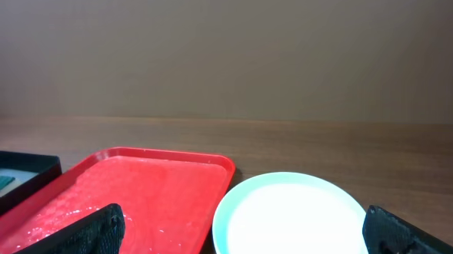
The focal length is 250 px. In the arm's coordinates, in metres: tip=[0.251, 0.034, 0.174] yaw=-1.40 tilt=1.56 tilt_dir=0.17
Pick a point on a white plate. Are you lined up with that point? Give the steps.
White plate: at (289, 218)
Where the gripper would land if it went straight down: below the picture
Offset right in the picture ≈ 0.050 m
Offset up in the picture ≈ 0.172 m
Picture right, in the arm's axes = (cos(yaw), sin(yaw)) = (cos(-1.40), sin(-1.40)) = (0.170, -0.985)
Picture up, in the arm's axes = (-sin(yaw), cos(yaw)) = (0.985, 0.170)
Move = offset right × picture right + offset up × picture up = 0.050 × (0.170, -0.985) + 0.172 × (0.985, 0.170) = (0.178, -0.020) m
New position = tip + move = (0.251, 0.034) + (0.178, -0.020) = (0.429, 0.014) m
Length of the move = √(0.178² + (-0.020)²) = 0.179 m
Lined up (within 0.02 m)? 0.179 ≥ 0.02, so no
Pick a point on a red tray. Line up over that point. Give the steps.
Red tray: at (166, 186)
Where the gripper would land if it went straight down: below the picture
Offset right in the picture ≈ -0.138 m
Offset up in the picture ≈ 0.254 m
Picture right, in the arm's axes = (cos(yaw), sin(yaw)) = (cos(-1.40), sin(-1.40)) = (0.170, -0.985)
Picture up, in the arm's axes = (-sin(yaw), cos(yaw)) = (0.985, 0.170)
Move = offset right × picture right + offset up × picture up = -0.138 × (0.170, -0.985) + 0.254 × (0.985, 0.170) = (0.227, 0.179) m
New position = tip + move = (0.251, 0.034) + (0.227, 0.179) = (0.478, 0.213) m
Length of the move = √(0.227² + 0.179²) = 0.289 m
Lined up before the move (within 0.02 m)? 0.289 ≥ 0.02, so no
